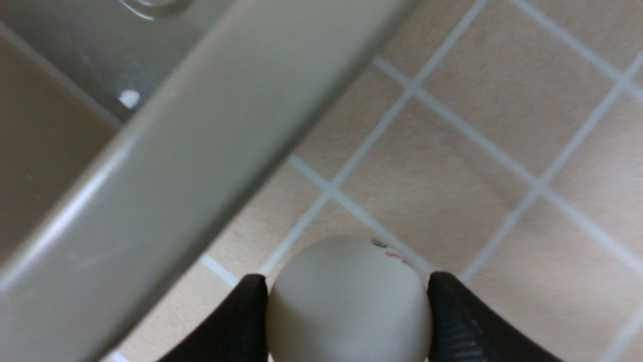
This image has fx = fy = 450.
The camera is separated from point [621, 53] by fourteen centimetres.
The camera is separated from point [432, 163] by fourteen centimetres.
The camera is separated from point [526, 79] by fourteen centimetres.
